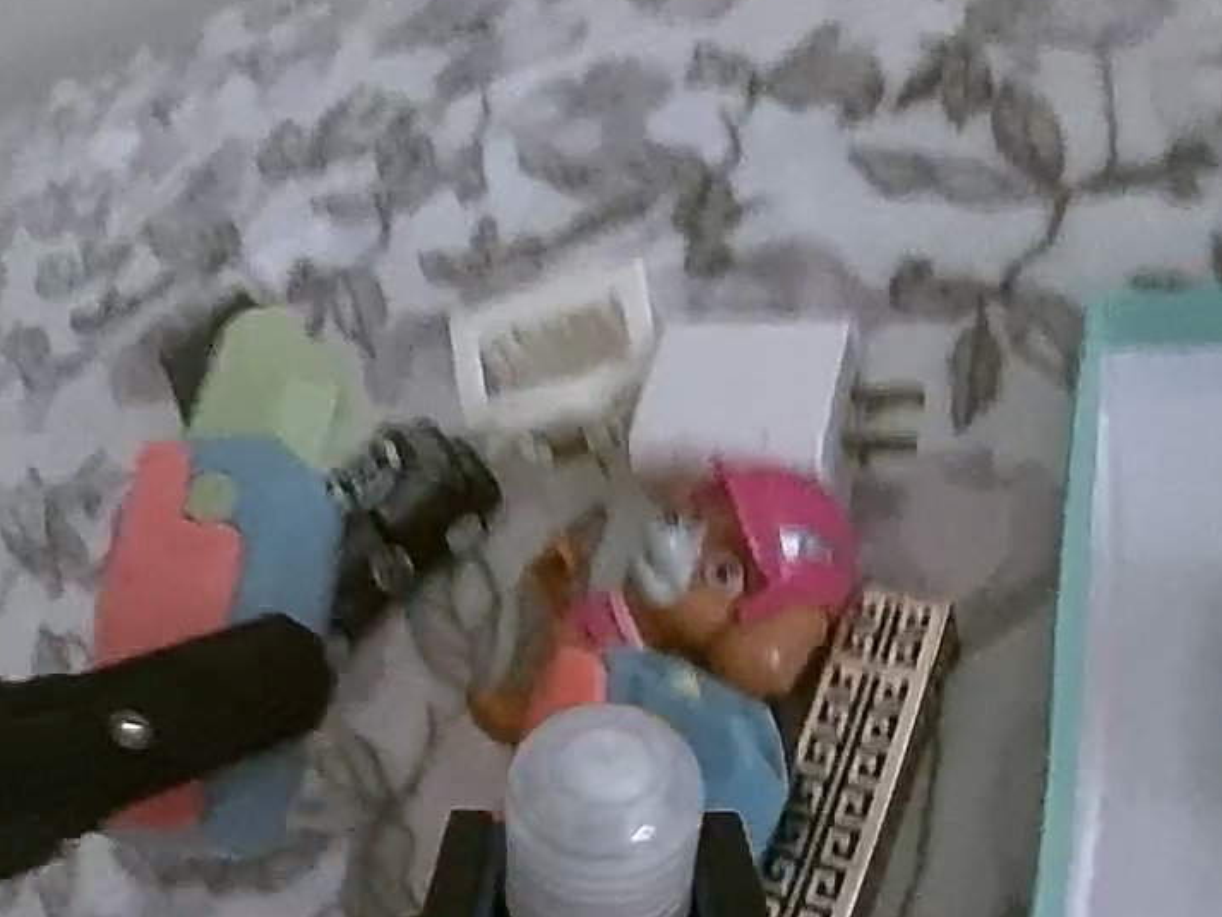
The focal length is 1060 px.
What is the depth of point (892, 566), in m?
0.207
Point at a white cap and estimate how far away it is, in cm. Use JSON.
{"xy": [604, 799], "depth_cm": 9.5}
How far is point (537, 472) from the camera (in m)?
0.259
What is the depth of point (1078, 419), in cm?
16.9
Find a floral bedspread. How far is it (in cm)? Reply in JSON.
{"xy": [946, 96], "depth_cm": 25.6}
